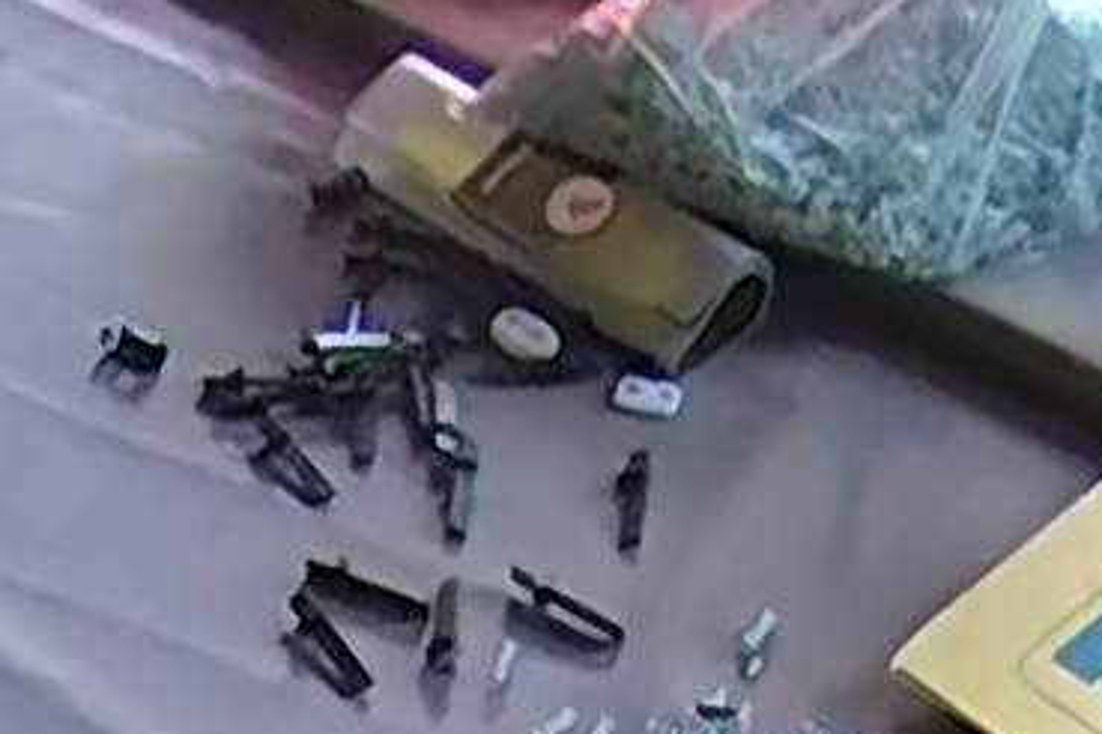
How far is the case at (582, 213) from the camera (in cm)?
61.8
